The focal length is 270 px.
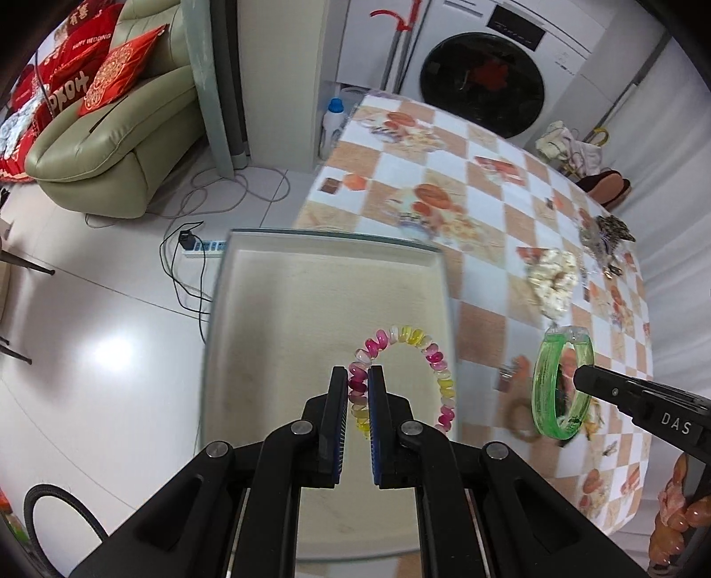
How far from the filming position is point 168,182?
0.913 m

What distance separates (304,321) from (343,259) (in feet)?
0.250

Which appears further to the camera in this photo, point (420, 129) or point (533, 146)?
point (533, 146)

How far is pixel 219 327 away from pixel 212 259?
736mm

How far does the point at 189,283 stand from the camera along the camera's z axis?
0.808 meters

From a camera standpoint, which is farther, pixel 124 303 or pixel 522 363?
pixel 124 303

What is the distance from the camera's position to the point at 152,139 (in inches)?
20.96

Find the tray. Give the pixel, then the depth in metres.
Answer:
[285,311], 0.250 metres

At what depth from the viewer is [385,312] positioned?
0.269m

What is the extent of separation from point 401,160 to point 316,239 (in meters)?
0.202

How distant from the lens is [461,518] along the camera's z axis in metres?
0.040

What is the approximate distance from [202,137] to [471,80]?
4.026 feet

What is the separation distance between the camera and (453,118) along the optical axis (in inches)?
16.65

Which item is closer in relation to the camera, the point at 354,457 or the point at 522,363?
the point at 354,457

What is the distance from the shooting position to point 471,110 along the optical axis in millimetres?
806

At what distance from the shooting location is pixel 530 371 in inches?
11.03

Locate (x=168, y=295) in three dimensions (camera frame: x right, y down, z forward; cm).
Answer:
(-65.1, -2.7, 78.0)

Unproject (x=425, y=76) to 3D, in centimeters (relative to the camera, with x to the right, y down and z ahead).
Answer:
(24.9, -84.4, 73.9)
